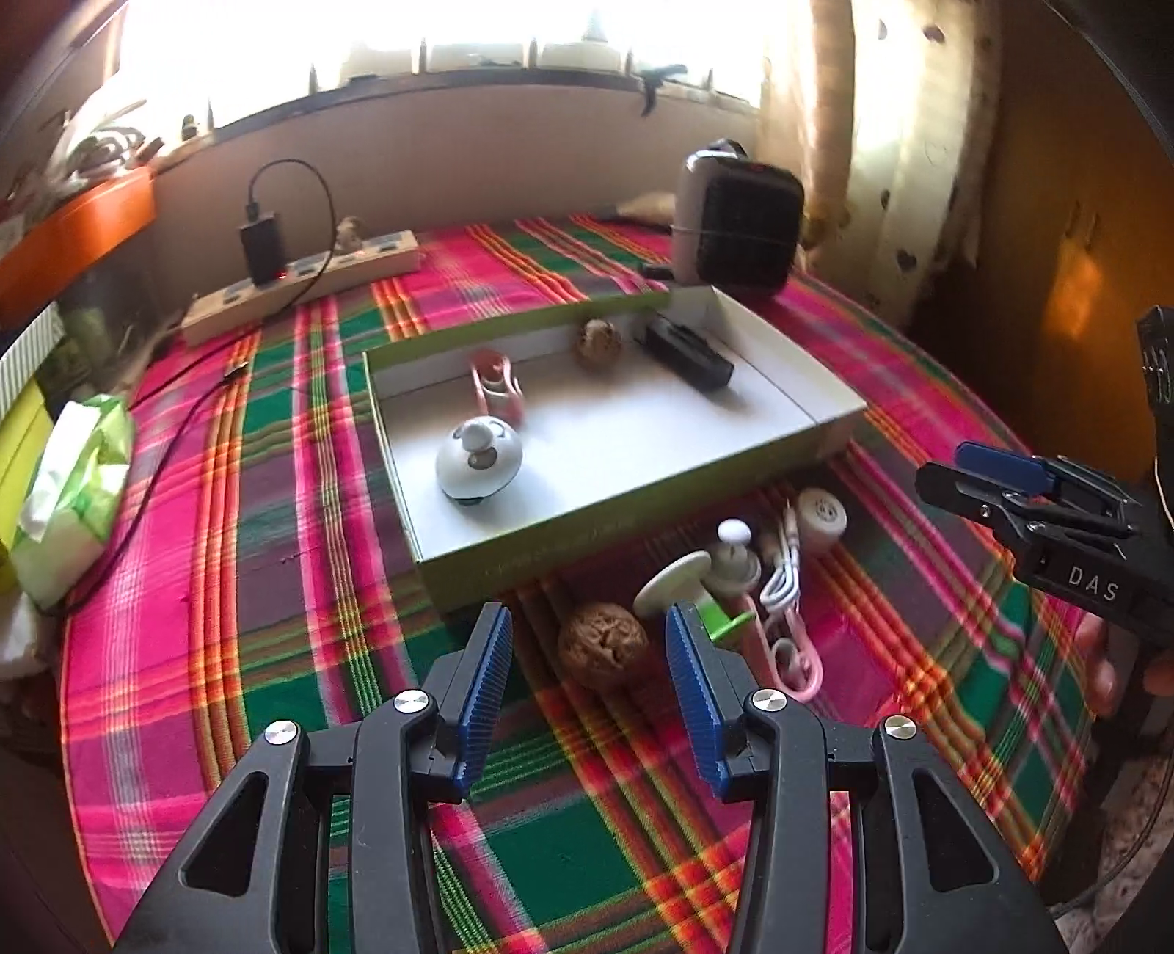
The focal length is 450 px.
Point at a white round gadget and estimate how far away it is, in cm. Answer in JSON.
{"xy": [478, 459], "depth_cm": 18.7}
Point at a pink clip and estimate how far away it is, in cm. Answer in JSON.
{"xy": [499, 392], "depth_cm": 23.2}
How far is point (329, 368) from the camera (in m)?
0.260
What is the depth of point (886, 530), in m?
0.205
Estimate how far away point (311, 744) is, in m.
0.065
